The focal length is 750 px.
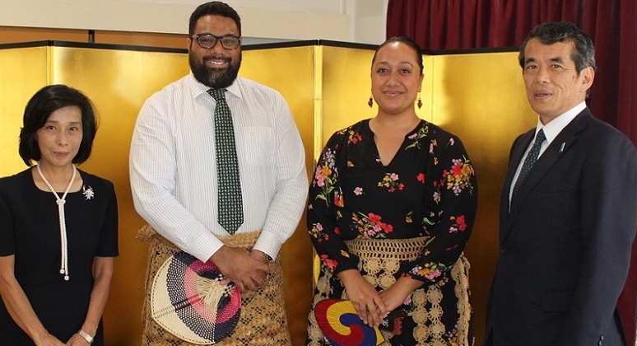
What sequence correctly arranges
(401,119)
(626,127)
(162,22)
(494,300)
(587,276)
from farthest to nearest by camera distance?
(162,22), (626,127), (401,119), (494,300), (587,276)

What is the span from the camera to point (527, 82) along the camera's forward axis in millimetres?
2036

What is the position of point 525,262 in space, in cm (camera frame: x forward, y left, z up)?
(197, -55, -24)

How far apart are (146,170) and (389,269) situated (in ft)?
2.79

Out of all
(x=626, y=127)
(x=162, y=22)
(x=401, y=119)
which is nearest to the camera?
(x=401, y=119)

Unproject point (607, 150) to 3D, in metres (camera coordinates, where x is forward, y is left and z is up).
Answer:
(1.80, -0.70, 0.05)

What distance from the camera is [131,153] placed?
8.24ft

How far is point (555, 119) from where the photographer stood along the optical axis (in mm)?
2001

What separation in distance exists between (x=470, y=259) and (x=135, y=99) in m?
1.61

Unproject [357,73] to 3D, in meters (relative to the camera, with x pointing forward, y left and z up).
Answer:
(3.20, -0.17, 0.42)

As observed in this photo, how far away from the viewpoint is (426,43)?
4228 mm

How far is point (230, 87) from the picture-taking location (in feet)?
8.52

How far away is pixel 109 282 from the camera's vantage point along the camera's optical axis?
93.2 inches

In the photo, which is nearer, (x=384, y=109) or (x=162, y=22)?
(x=384, y=109)

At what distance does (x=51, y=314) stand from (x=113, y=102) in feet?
3.73

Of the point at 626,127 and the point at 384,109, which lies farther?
the point at 626,127

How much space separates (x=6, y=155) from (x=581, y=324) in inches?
92.5

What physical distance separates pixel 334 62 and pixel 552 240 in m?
1.48

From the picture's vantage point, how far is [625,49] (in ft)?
10.3

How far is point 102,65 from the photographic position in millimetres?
3096

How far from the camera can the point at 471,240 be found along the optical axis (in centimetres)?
328

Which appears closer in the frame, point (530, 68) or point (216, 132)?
point (530, 68)

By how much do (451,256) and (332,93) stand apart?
40.8 inches
